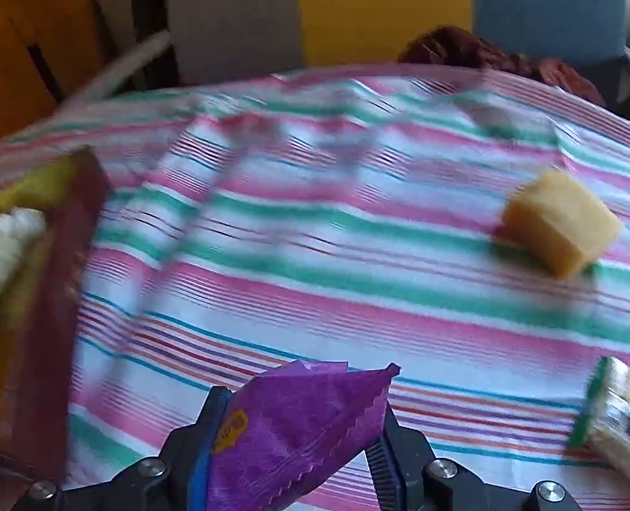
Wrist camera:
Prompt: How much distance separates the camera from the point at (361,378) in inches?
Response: Roughly 3.8 inches.

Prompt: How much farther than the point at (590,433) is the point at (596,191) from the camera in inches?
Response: Roughly 4.6 inches.

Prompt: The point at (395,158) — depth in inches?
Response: Roughly 11.0 inches.

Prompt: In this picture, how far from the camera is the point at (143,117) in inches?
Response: Roughly 16.1 inches.

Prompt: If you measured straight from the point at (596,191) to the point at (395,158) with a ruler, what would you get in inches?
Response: Roughly 6.9 inches.

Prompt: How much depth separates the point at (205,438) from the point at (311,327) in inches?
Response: Roughly 4.5 inches.

